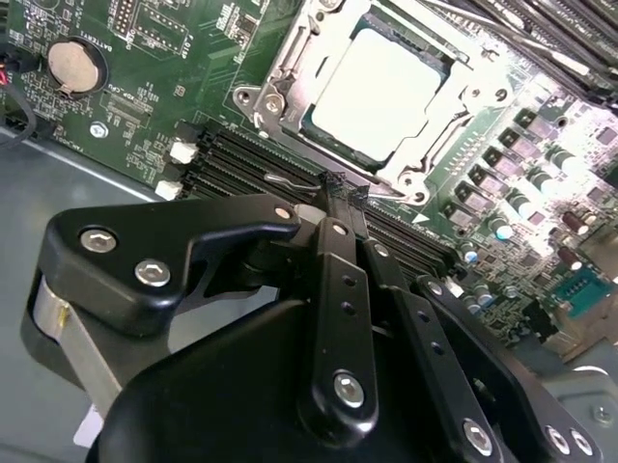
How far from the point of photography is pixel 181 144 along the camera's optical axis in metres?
0.160

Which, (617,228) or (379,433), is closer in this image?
(379,433)

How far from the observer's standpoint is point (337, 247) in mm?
108

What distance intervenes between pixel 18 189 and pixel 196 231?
11.3 centimetres

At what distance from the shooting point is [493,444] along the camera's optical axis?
0.213ft

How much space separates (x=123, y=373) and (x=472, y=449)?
59 mm

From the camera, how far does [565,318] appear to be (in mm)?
213

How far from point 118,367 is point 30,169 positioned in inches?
5.47

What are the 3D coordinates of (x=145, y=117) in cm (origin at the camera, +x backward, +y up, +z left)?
(-17.1, 5.1, 7.3)

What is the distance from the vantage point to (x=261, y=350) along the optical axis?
0.234ft

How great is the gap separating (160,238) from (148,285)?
0.048ft

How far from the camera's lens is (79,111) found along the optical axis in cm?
17.0

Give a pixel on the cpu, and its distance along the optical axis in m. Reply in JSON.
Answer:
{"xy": [381, 92], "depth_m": 0.154}

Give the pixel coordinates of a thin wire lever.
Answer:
(275, 177)

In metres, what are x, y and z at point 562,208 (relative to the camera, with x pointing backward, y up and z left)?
(-0.188, 0.010, -0.126)

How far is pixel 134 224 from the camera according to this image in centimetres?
8.1

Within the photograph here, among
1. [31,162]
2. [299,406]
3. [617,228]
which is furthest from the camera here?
[617,228]

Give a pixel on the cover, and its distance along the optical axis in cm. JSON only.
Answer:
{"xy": [300, 53], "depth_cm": 15.0}

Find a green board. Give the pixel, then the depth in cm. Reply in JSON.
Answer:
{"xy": [175, 87], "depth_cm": 16.4}

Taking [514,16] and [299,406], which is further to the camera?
[514,16]

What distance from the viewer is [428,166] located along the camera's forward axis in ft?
0.570
